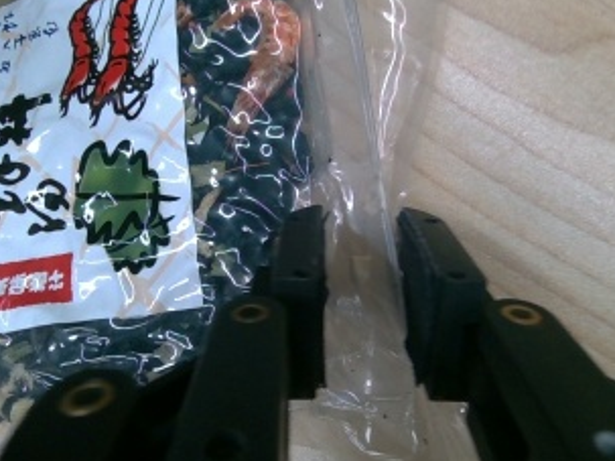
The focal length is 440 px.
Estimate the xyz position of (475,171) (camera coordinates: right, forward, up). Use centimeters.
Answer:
(4.2, 10.9, 1.5)

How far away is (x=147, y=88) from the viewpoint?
0.12 meters

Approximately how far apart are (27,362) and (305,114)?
0.10 m

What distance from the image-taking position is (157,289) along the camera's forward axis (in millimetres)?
111

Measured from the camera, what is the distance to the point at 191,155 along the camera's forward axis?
4.39 inches

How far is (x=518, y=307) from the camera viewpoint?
69mm

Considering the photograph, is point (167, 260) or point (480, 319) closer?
point (480, 319)

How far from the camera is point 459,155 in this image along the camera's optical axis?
0.11m

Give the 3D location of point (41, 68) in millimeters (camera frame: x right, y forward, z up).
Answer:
(-74, 124, 45)

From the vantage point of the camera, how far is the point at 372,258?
3.80 inches

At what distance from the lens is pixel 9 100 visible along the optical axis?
0.410ft

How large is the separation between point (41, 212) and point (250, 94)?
6.4 cm

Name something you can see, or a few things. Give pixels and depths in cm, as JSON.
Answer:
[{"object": "bag", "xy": [45, 189], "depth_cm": 11.8}]

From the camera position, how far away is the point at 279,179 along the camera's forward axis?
0.339 ft

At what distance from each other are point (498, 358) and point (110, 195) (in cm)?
9.7

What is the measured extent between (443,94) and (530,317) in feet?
0.22

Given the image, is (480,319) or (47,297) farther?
(47,297)
